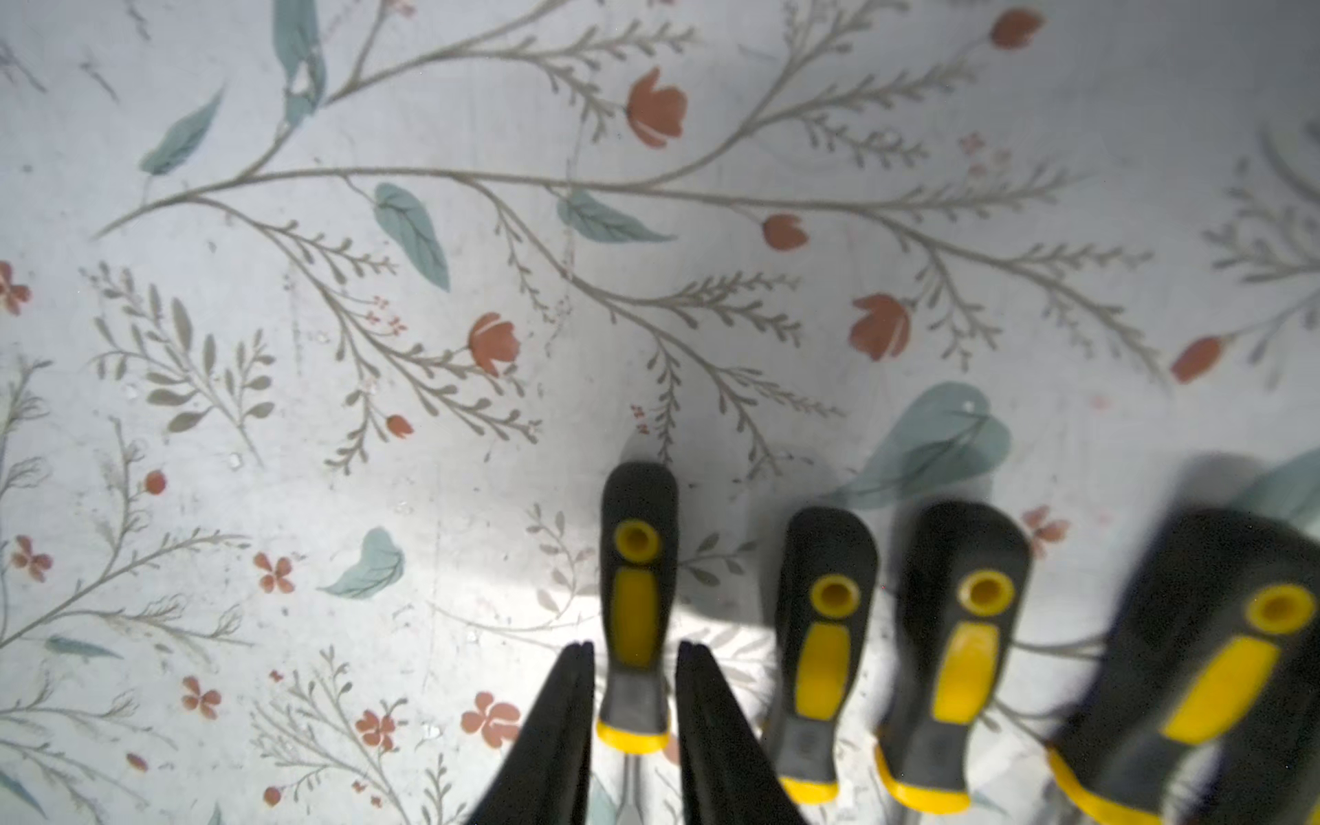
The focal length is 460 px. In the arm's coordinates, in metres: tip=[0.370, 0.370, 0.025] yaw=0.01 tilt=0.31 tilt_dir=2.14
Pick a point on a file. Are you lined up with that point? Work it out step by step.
File: at (637, 558)
Spot straight below the gripper: (642, 667)
Offset right in the picture ~ 0.000 m
Offset up in the picture ~ 0.026 m
Picture right, in the arm's axes = (cos(yaw), sin(yaw)) = (cos(0.01), sin(0.01)) = (1.000, 0.010)
Picture up, in the arm's axes = (-sin(yaw), cos(yaw)) = (-0.010, 1.000)
Move = offset right * picture right + offset up * picture up = 0.000 * (1.000, 0.010) + 0.026 * (-0.010, 1.000) = (0.000, 0.026) m
Target = tip + move = (0.370, 0.370) + (0.000, 0.026) = (0.370, 0.396) m
Length of the move = sqrt(0.000**2 + 0.026**2) = 0.026 m
Lined up (within 0.02 m)? 0.026 >= 0.02, so no
